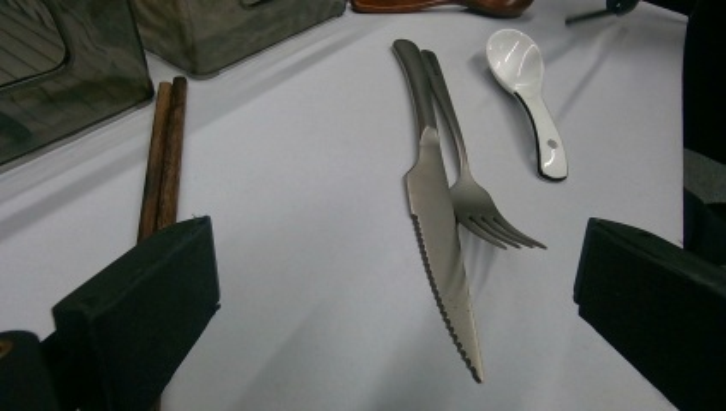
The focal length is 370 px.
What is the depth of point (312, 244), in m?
0.153
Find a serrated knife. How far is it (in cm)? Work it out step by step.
Pixel: (427, 184)
Edges: (411, 216), (453, 207)
Size in pixels = sqrt((453 - 411)^2 + (216 - 207)^2) = 43 px
Physical size: about 2.1 cm
Depth = focal length * physical size / size in pixels = 370 * 2.1 / 43 = 18.1 cm
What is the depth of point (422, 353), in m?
0.131
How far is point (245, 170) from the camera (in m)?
0.174
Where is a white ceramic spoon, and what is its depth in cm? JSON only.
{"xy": [512, 50], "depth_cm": 26.1}
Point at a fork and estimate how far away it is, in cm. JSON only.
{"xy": [480, 218], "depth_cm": 17.2}
